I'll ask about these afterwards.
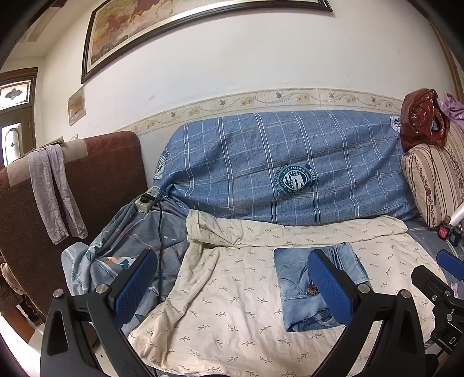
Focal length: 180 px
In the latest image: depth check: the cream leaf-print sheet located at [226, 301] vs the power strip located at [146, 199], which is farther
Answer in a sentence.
The more distant is the power strip.
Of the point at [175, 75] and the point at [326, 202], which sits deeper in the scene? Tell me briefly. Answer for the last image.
the point at [175, 75]
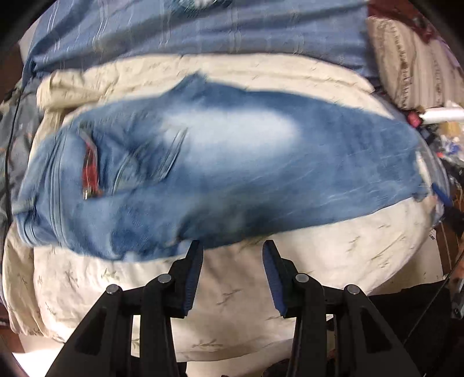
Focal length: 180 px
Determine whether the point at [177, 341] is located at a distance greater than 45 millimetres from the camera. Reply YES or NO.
YES
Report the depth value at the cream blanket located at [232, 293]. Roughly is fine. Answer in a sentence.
The depth is 136 millimetres.
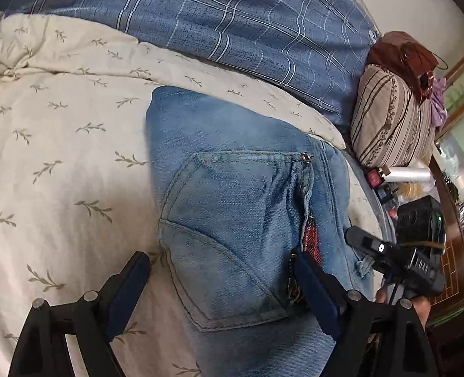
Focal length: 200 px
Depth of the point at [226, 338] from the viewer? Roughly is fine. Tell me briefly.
Close to 86 millimetres.
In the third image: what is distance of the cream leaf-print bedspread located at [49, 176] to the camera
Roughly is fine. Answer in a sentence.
Its depth is about 99 millimetres.
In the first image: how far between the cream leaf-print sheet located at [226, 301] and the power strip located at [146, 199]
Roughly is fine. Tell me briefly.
About 503 millimetres.
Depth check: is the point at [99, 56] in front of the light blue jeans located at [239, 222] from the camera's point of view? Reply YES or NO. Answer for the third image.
NO
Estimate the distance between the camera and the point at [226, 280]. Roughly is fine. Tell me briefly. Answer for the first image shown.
452 millimetres.
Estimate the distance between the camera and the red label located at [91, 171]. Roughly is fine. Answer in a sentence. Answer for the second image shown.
The depth is 125 millimetres.
